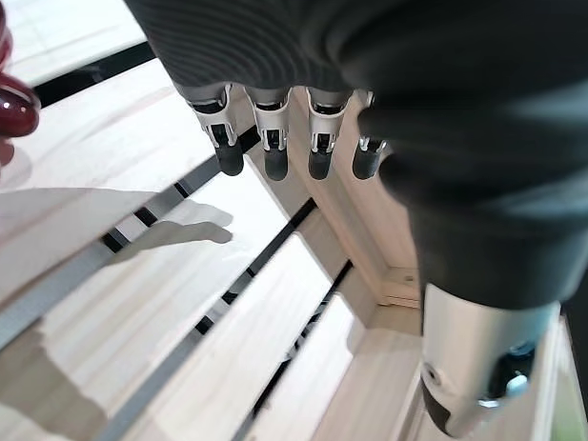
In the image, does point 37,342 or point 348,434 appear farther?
point 348,434

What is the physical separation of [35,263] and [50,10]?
0.373 ft

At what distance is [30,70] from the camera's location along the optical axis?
137 millimetres

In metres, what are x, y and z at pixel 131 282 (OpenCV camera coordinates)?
(-0.085, 0.033, 0.156)

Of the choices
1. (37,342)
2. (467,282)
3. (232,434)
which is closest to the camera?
(467,282)

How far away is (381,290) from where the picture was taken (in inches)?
11.80

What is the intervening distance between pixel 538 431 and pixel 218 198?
243mm

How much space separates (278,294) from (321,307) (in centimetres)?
5.0

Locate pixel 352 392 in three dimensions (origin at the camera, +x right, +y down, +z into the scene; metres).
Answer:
(0.050, 0.148, 0.247)

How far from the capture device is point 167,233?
17.4 cm

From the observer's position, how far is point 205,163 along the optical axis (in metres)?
0.193

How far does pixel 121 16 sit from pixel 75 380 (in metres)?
0.182

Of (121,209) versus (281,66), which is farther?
(121,209)

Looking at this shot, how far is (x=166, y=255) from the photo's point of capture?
172 mm

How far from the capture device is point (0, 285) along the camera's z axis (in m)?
0.120

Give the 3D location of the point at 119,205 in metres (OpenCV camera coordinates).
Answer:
(-0.089, -0.008, 0.155)

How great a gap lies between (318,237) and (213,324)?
11.8 cm

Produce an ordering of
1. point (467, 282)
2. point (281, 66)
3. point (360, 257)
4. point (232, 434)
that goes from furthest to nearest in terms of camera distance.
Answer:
point (360, 257), point (232, 434), point (281, 66), point (467, 282)

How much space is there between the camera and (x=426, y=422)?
202mm

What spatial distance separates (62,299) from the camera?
13.4 cm

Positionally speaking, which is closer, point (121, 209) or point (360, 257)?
point (121, 209)

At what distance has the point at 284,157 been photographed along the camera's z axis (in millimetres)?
180

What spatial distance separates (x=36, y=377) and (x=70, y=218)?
0.070 meters
